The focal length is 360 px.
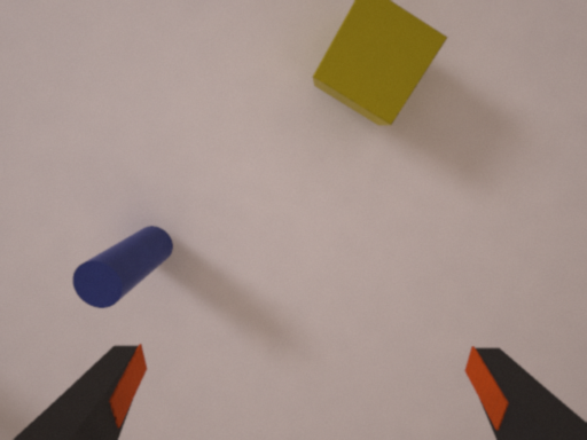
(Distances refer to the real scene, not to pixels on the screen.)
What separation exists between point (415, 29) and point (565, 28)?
0.121 m

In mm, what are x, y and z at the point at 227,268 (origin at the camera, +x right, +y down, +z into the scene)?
(-54, 40, 295)

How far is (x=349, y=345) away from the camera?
0.305m

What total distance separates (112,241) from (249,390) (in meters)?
0.178

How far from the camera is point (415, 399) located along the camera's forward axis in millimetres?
313

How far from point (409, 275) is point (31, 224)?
0.315 m

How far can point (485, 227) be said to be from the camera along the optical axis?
10.61 inches

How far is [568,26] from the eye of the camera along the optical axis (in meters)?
0.232

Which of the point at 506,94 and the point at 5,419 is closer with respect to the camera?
the point at 506,94

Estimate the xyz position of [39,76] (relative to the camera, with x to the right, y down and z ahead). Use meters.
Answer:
(-0.190, -0.107, 0.266)

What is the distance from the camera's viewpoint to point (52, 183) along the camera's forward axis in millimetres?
288

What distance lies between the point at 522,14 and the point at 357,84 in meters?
0.130

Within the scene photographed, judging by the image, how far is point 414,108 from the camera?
0.252 m

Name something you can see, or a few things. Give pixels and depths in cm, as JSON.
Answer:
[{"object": "cylinder", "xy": [122, 267], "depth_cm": 22.3}, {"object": "cube", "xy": [377, 59], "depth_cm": 19.7}]

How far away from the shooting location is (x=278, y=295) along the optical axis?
0.298 meters

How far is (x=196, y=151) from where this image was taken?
0.272m

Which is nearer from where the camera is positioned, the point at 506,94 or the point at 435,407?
the point at 506,94

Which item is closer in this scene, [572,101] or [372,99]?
[372,99]
